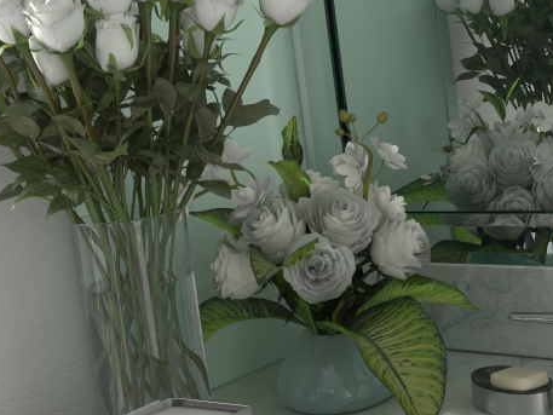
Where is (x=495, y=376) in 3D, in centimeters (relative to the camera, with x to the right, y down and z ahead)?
(27, 21, 133)

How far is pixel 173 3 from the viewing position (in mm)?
1185

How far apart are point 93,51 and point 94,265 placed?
0.25 metres

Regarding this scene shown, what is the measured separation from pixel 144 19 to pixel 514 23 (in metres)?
0.55

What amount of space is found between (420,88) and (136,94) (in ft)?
1.44

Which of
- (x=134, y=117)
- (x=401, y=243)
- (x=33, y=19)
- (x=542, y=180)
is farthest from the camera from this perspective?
(x=542, y=180)

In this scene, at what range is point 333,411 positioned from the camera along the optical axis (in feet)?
4.59

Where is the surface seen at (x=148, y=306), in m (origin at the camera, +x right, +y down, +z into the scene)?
(-0.14, 0.11, 1.24)

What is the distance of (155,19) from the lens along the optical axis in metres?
1.53

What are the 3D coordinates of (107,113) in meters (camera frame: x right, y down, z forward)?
(-0.18, -0.10, 1.18)

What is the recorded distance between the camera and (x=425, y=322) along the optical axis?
1.29m

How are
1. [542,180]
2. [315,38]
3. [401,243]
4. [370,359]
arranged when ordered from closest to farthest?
[370,359]
[401,243]
[542,180]
[315,38]

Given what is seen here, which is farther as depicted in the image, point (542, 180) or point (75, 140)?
point (542, 180)

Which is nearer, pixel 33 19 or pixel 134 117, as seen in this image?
pixel 33 19

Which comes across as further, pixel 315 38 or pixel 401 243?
pixel 315 38

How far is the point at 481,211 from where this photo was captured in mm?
1550

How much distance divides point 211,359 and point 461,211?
428 millimetres

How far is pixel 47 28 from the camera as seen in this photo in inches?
41.8

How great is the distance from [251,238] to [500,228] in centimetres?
38

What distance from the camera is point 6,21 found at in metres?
1.08

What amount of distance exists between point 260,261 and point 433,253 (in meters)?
0.40

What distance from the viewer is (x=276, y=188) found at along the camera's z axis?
1.70 metres

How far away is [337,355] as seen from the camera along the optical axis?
141 centimetres
